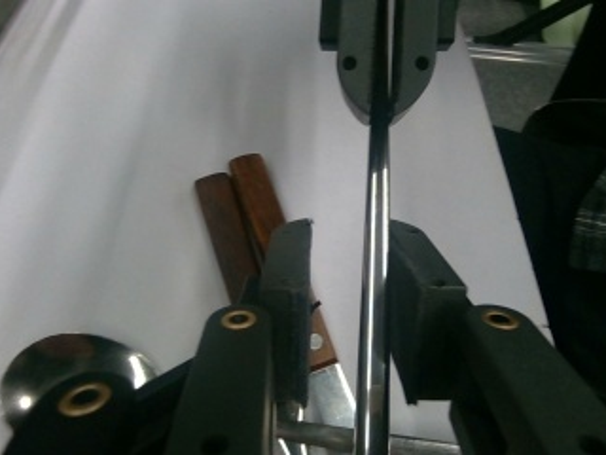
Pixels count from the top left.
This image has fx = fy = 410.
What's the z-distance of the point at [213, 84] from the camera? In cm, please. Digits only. 22.0
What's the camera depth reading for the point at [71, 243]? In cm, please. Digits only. 17.1
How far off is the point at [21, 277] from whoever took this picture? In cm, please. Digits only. 16.3
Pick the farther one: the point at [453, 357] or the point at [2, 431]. point at [2, 431]
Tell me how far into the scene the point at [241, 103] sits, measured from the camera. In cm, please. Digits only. 21.5
